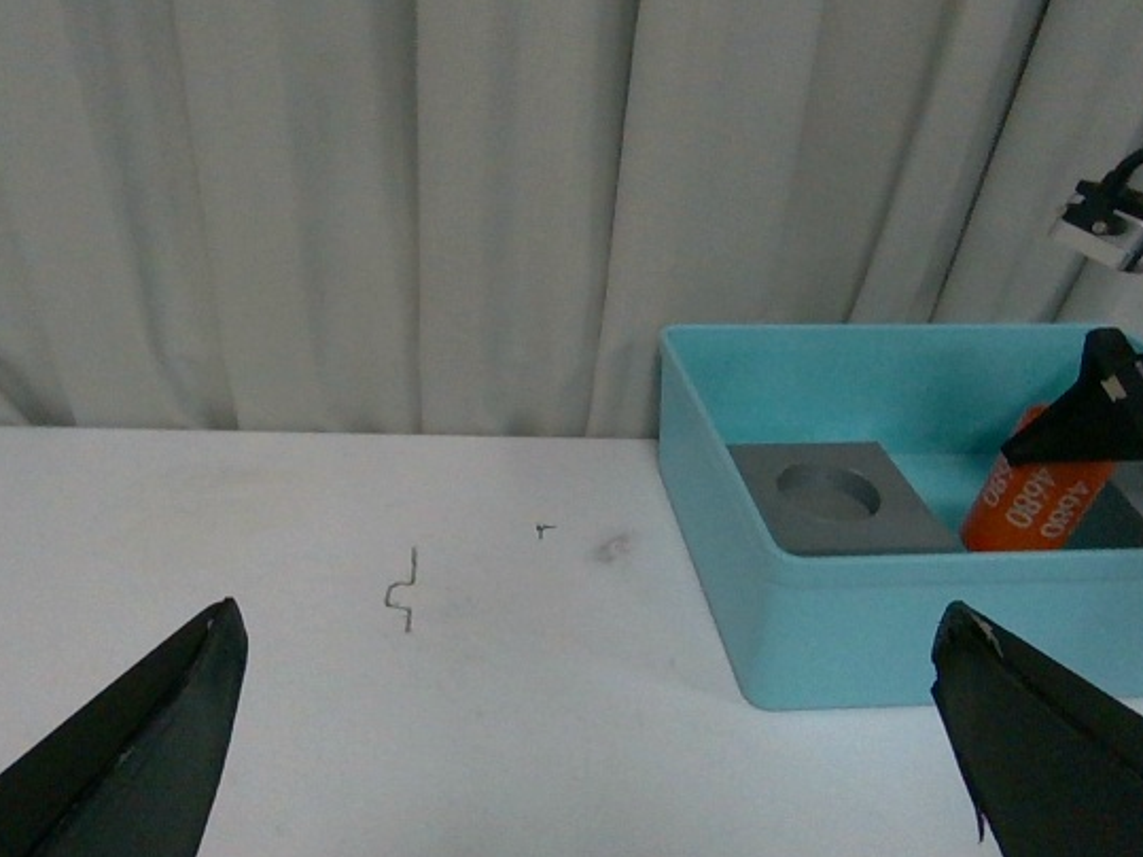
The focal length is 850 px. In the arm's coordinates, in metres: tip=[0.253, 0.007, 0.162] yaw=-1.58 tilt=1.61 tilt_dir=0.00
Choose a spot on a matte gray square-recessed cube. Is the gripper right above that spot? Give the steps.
Matte gray square-recessed cube: pixel (828, 499)
Where the gripper would land: below the image
Offset right in the image ~ 0.167 m
Offset up in the image ~ 0.289 m
Image right, in the arm's axes = (cos(yaw), sin(yaw)) = (cos(-1.58), sin(-1.58)) = (-0.009, -1.000)
Image up, in the arm's axes = (-sin(yaw), cos(yaw)) = (1.000, -0.009)
Move = offset right * image right + offset up * image up = 0.167 * (-0.009, -1.000) + 0.289 * (1.000, -0.009) = (0.287, -0.170) m
Goal = tip + move = (0.253, 0.007) + (0.287, -0.170) = (0.540, -0.163) m
Distance to move = sqrt(0.287**2 + (-0.170)**2) = 0.334 m
Lined up (within 0.02 m)? 0.334 >= 0.02, so no
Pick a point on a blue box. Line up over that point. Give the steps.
Blue box: pixel (823, 633)
Where the gripper would land: below the image
Offset right in the image ~ 0.143 m
Offset up in the image ~ 0.210 m
Image right, in the arm's axes = (cos(yaw), sin(yaw)) = (cos(-1.58), sin(-1.58)) = (-0.009, -1.000)
Image up, in the arm's axes = (-sin(yaw), cos(yaw)) = (1.000, -0.009)
Move = offset right * image right + offset up * image up = 0.143 * (-0.009, -1.000) + 0.210 * (1.000, -0.009) = (0.209, -0.145) m
Goal = tip + move = (0.253, 0.007) + (0.209, -0.145) = (0.462, -0.138) m
Distance to move = sqrt(0.209**2 + (-0.145)**2) = 0.254 m
Lined up already (within 0.02 m)? 0.254 >= 0.02, so no
